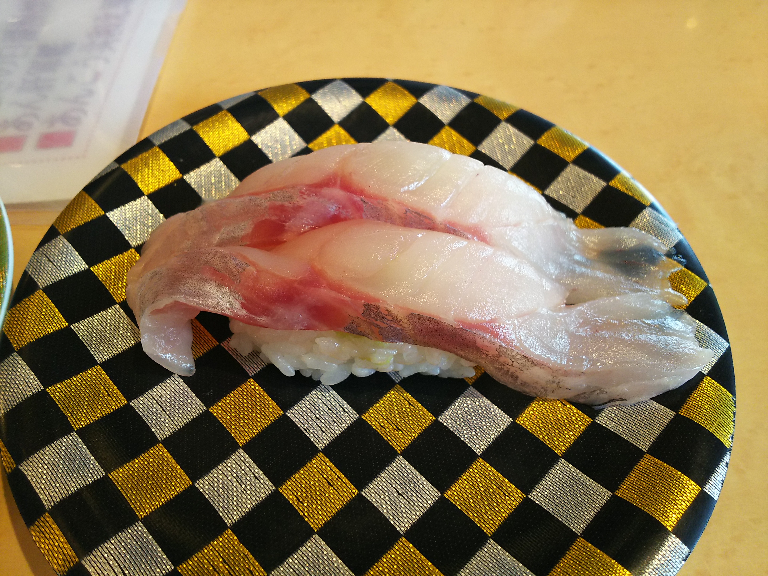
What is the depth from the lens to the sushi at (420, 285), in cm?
12.3
